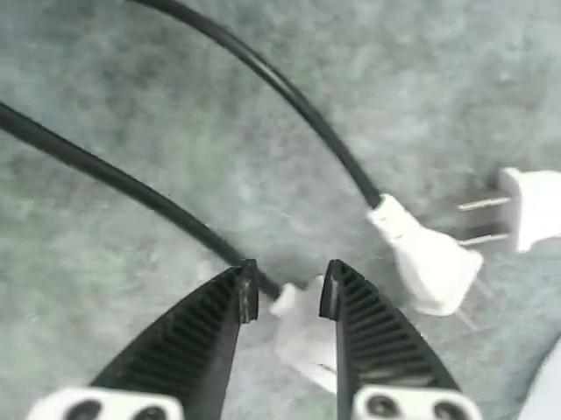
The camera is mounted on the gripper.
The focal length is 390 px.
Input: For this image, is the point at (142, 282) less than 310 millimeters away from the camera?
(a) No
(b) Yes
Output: b
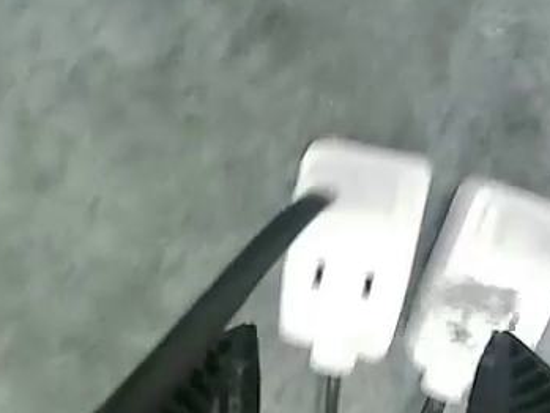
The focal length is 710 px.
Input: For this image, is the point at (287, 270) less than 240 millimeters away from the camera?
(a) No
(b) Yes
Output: b
